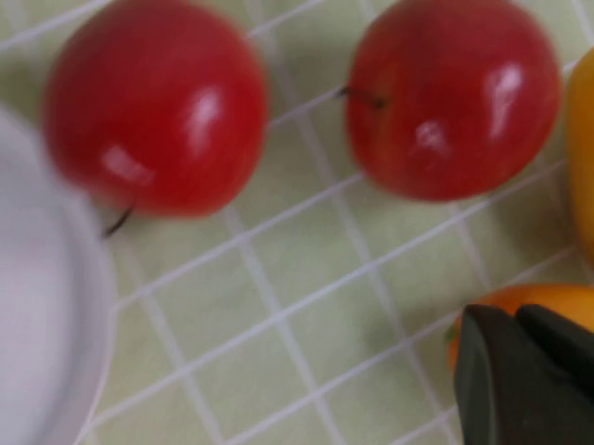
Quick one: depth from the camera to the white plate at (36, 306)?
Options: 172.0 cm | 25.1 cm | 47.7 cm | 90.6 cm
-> 25.1 cm
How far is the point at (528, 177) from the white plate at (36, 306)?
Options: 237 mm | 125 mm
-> 237 mm
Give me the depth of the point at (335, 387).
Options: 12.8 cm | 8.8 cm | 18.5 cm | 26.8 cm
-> 26.8 cm
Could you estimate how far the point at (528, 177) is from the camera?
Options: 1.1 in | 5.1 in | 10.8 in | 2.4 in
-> 10.8 in
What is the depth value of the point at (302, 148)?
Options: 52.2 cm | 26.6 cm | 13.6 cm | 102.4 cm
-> 26.6 cm
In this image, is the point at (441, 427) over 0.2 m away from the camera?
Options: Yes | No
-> Yes
